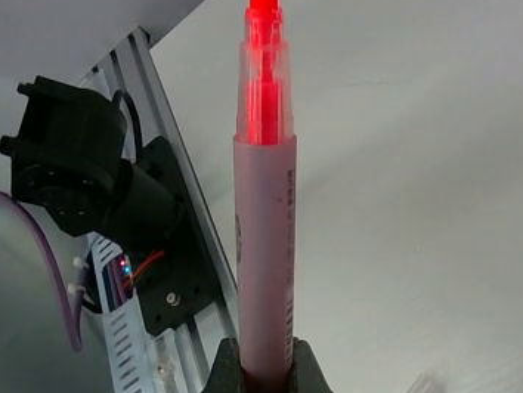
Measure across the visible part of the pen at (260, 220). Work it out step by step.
Real size ≈ 1.0 cm
Edges: (237, 220), (294, 220)
Size in the image = 294 - 237 = 57 px
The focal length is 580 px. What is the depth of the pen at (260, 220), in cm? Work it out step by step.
Distance = focal length · real size / size in the image = 580 · 1.0 / 57 = 10.2 cm
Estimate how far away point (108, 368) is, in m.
0.473
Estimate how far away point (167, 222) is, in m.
0.466
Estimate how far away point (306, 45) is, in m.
0.499
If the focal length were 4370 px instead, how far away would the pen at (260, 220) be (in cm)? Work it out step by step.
Distance = focal length · real size / size in the image = 4370 · 1.0 / 57 = 76.7 cm
